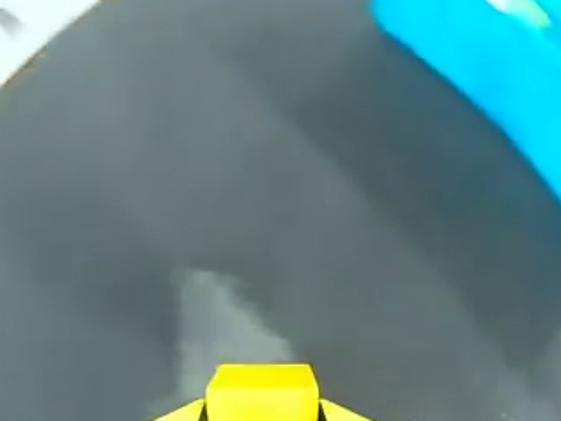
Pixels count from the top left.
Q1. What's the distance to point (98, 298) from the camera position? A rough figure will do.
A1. 17 cm.

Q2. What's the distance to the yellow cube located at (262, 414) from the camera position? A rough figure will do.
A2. 10 cm.

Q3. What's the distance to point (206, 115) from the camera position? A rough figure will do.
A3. 19 cm.

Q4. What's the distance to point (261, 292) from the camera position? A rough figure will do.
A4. 16 cm.

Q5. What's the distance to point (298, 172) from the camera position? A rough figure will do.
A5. 18 cm.

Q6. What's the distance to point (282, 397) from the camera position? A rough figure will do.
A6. 10 cm.

